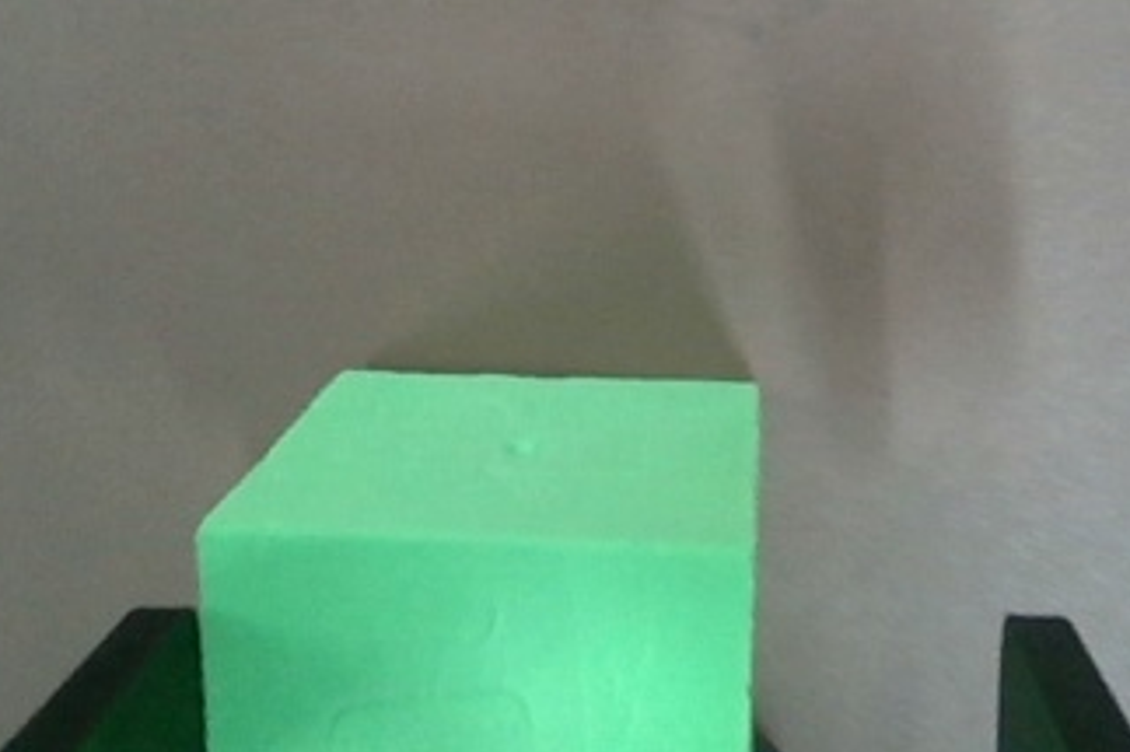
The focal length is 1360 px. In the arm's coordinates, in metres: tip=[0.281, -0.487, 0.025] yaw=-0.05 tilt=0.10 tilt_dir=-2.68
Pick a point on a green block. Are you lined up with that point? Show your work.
Green block: pixel (477, 585)
Where the gripper would land: (601, 691)
Offset right in the image ≈ -0.008 m
Offset up in the image ≈ 0.025 m
Image right, in the arm's axes = (cos(yaw), sin(yaw)) = (cos(-0.05), sin(-0.05)) = (0.999, -0.050)
Image up, in the arm's axes = (-sin(yaw), cos(yaw)) = (0.050, 0.999)
Move = offset right × image right + offset up × image up = -0.008 × (0.999, -0.050) + 0.025 × (0.050, 0.999) = (-0.007, 0.025) m
Target = tip + move = (0.281, -0.487) + (-0.007, 0.025) = (0.274, -0.462) m
Length of the move = √((-0.007)² + 0.025²) = 0.026 m
Lined up (within 0.02 m)? 0.026 ≥ 0.02, so no
